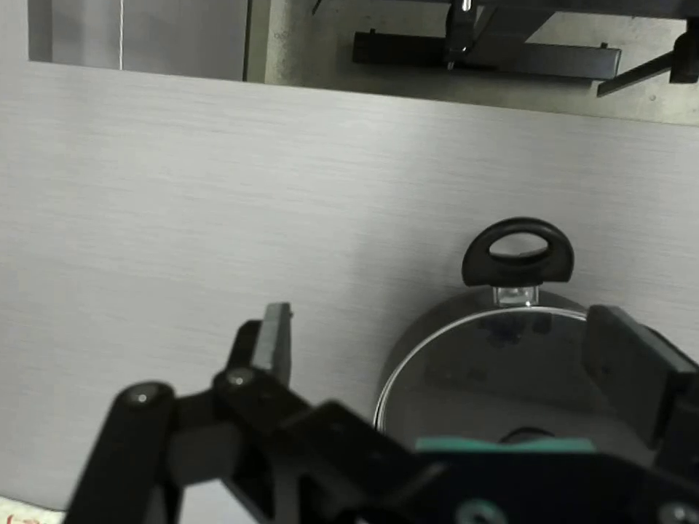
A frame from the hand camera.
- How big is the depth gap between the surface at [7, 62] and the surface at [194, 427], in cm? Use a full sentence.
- From the viewpoint, the surface at [7, 62] is farther than the surface at [194, 427] by approximately 44.3 cm.
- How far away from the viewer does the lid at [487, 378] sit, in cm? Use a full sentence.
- From the lens, the lid at [487, 378] is about 49.7 cm away.
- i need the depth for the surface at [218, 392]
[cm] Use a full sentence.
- Along the camera's viewing axis, the surface at [218, 392] is 11.2 cm out.
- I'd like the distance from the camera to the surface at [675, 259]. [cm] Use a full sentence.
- In camera coordinates, the surface at [675, 259] has a depth of 49.9 cm.
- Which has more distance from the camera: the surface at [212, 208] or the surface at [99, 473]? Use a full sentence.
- Of the pair the surface at [99, 473] and the surface at [212, 208], the one farther out is the surface at [212, 208].
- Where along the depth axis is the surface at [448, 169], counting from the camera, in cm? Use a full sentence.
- Along the camera's viewing axis, the surface at [448, 169] is 51.2 cm out.
